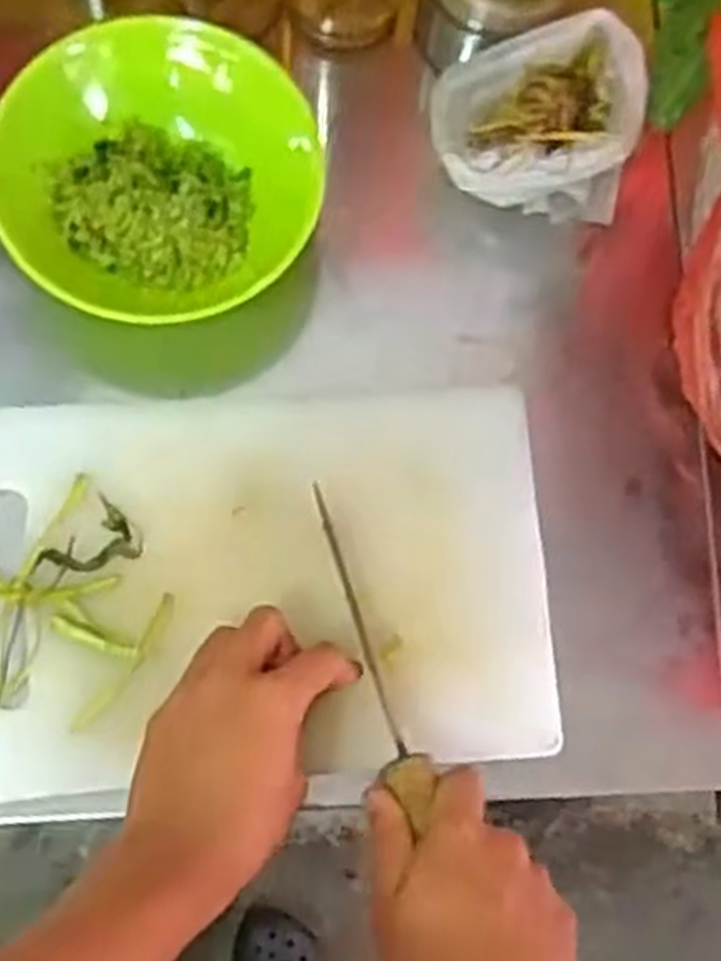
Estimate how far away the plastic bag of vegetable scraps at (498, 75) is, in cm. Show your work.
Edge pixels: (429, 114), (646, 114)
Actual size ≈ 12.1 cm
Size in the image = 646 - 429 = 217 px
Focal length ≈ 1150 px
Depth = focal length * actual size / size in the image = 1150 * 12.1 / 217 = 64.1 cm
